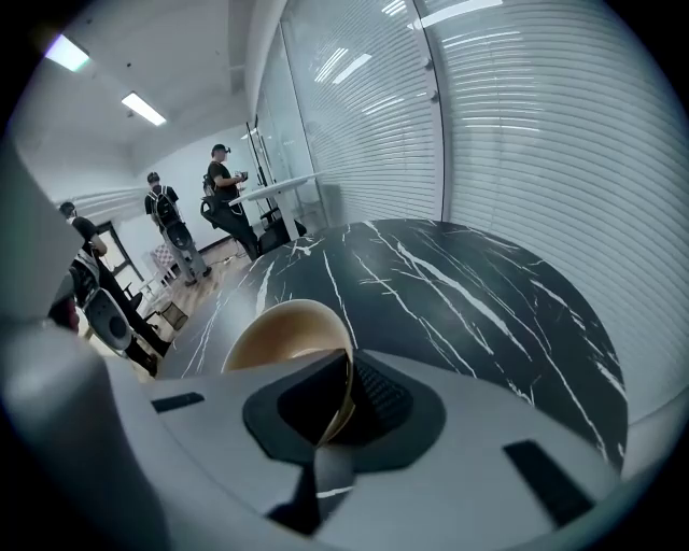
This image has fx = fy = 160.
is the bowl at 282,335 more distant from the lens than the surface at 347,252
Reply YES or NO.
NO
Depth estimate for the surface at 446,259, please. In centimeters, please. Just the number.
29.0
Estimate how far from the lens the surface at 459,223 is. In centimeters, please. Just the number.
48.6
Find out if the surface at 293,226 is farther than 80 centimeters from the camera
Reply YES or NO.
YES
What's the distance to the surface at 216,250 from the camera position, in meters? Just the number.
3.047
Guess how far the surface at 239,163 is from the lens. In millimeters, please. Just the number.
2729
